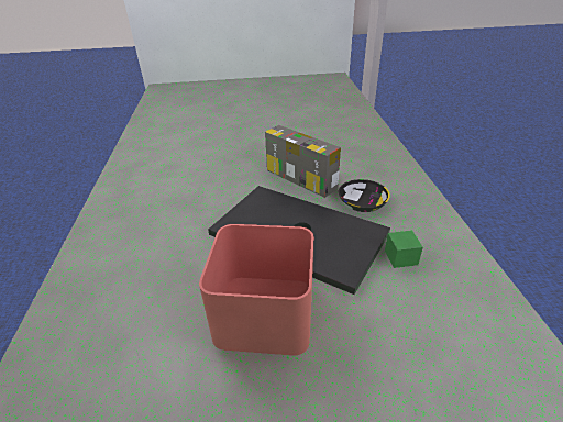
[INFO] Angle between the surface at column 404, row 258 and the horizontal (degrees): 90 degrees
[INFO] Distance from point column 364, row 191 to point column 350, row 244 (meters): 0.132 m
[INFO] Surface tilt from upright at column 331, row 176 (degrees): 0 degrees
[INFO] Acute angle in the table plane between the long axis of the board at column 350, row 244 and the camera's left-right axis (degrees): 31 degrees
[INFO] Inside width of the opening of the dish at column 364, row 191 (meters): 0.069 m
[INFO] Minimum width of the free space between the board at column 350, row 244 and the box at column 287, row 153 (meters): 0.032 m
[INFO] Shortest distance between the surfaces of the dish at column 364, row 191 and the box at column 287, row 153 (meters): 0.009 m
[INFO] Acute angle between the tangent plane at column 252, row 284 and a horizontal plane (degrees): 2 degrees
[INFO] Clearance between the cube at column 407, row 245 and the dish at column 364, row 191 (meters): 0.072 m
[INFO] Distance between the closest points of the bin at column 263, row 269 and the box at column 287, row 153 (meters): 0.170 m
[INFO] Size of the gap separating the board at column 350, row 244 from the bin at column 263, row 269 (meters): 0.011 m
